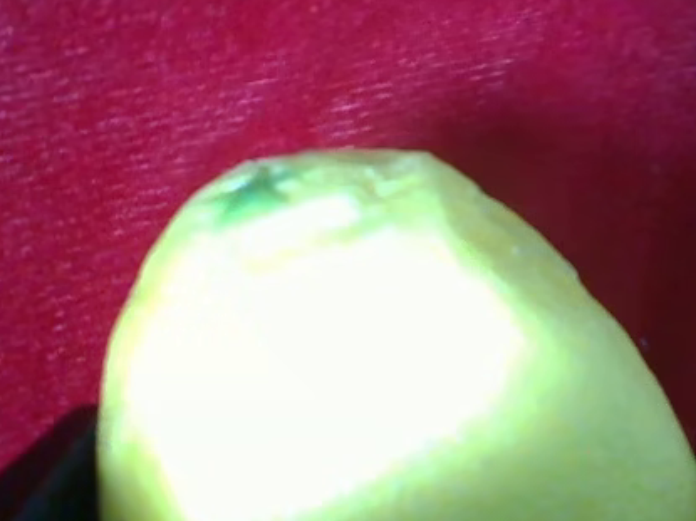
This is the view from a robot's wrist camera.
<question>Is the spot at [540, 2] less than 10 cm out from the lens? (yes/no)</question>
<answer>no</answer>
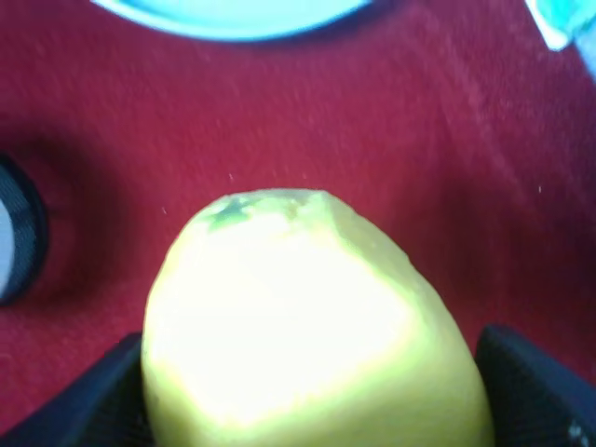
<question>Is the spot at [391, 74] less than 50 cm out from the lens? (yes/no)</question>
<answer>yes</answer>
